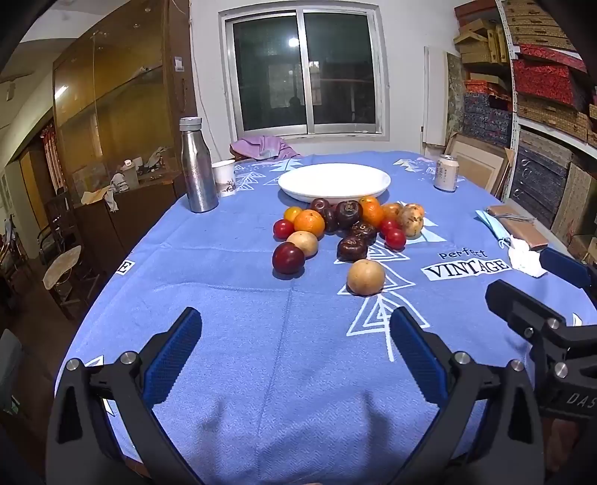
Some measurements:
**What's the range from the camera to the spot at pixel (346,415)? Report lengths in m.**
0.134 metres or so.

**Give me the direct distance from the spot at pixel (175,135) to the spot at pixel (346,415). Report lengths in m.**
They're about 1.434 metres apart.

**The spot at pixel (221,432) from the spot at pixel (194,407), distance? Report lengths in m.**
0.033 metres

**am i right that the spot at pixel (405,210) is further from camera than the spot at pixel (341,138)**
No

**Guess how far the spot at pixel (359,79) is from the lens. Report lengths in m.**
Estimated at 1.347 metres.

**Which is at less depth: the spot at pixel (221,432) or the spot at pixel (175,135)?**
It's the spot at pixel (221,432).

